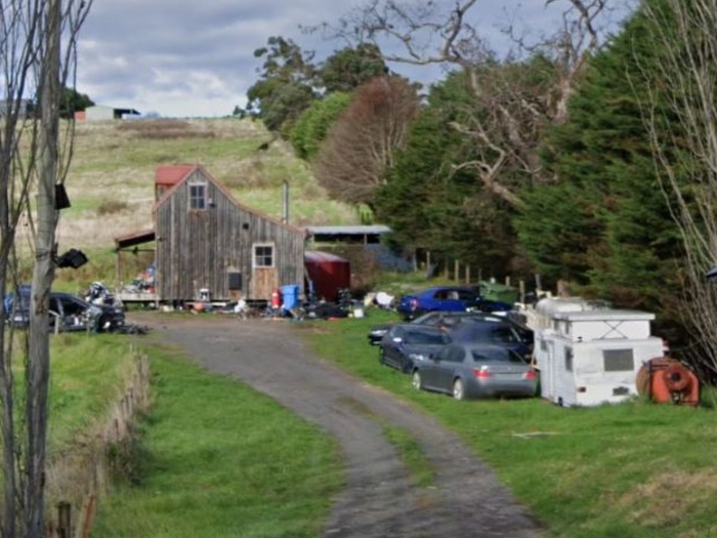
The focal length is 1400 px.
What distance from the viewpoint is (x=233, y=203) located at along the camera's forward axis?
5682 centimetres

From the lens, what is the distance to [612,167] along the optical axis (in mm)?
37603

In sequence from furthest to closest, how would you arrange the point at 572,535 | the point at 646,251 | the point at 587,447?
the point at 646,251
the point at 587,447
the point at 572,535

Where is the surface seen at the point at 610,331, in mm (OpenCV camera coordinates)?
(5815, 1440, 31998)

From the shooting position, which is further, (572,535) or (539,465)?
(539,465)

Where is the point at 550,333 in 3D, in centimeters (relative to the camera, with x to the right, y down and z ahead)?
(465, 156, 3370)

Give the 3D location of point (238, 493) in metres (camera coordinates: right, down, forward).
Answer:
(-1.89, 3.53, 22.05)

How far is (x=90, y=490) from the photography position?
20.3 m

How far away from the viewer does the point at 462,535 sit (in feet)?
60.0

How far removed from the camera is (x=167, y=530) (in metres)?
18.1

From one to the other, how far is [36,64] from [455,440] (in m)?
20.0

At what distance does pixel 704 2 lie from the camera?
35.2ft

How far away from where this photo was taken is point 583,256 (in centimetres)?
4254

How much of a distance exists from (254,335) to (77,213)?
33008 mm

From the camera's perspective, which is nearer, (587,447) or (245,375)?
(587,447)

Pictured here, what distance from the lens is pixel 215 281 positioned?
56.8 metres

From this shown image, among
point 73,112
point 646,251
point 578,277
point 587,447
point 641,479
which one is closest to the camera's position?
point 73,112

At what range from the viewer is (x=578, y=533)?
702 inches

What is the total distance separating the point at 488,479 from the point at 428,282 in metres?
46.8

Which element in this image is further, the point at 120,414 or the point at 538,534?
the point at 120,414

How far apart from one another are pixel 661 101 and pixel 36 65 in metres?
23.8

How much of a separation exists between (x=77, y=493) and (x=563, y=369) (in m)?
15.2

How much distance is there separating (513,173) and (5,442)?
4291 centimetres
